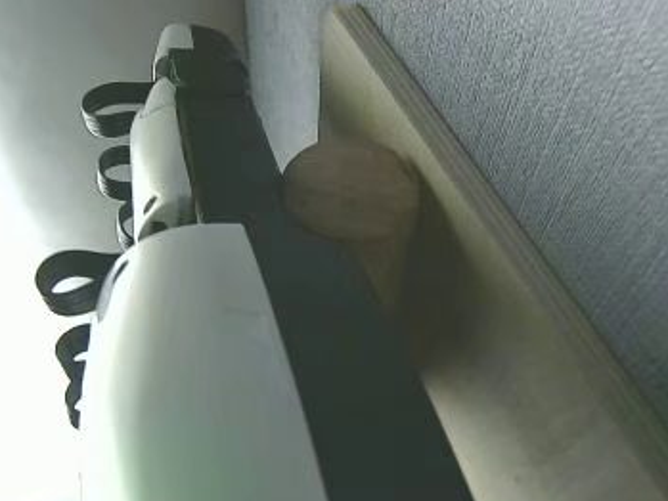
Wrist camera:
which one closer to camera, point (632, 159) or point (504, 251)? Point (632, 159).
From the camera, how far is point (230, 356)? Around 0.065 m.
Depth of point (144, 262) from the viewer? Around 0.079 m.
Camera distance of point (636, 127)? Around 0.077 m.
